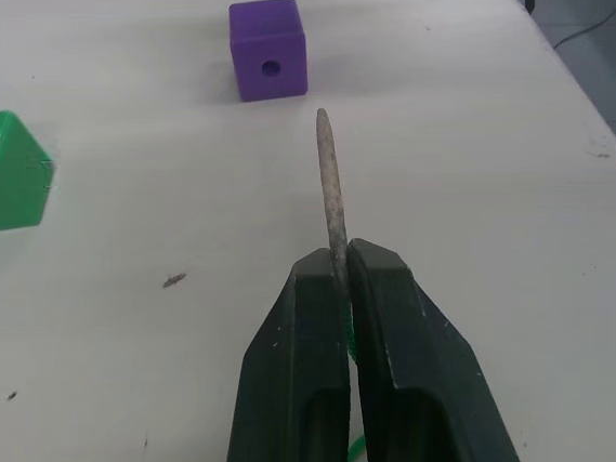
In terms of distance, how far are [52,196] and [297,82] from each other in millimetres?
104

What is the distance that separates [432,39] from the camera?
0.655 ft

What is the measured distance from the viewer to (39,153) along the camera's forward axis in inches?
6.00

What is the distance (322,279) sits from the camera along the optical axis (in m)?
0.08

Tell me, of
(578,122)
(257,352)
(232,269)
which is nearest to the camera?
(257,352)

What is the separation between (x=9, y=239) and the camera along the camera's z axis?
14.5 centimetres

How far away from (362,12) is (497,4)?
0.07 metres

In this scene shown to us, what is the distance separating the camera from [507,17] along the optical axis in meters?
0.21

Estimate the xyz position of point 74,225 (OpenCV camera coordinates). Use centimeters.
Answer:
(-8.2, -0.2, 14.7)

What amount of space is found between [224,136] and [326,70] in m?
0.06

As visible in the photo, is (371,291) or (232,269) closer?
(371,291)

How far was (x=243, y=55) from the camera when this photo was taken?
16.1cm

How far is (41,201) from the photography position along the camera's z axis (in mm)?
150

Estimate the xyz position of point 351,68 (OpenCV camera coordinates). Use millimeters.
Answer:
(19, -72, 188)

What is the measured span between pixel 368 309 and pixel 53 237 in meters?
0.12

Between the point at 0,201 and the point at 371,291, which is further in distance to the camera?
the point at 0,201

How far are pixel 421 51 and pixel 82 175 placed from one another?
0.15 metres

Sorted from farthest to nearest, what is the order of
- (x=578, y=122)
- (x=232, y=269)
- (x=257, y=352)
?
(x=578, y=122)
(x=232, y=269)
(x=257, y=352)

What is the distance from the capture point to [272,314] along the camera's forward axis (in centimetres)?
7.5

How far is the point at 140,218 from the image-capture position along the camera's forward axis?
147 mm

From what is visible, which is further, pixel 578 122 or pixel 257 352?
pixel 578 122

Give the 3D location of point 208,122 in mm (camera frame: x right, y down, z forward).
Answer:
(-40, -44, 171)
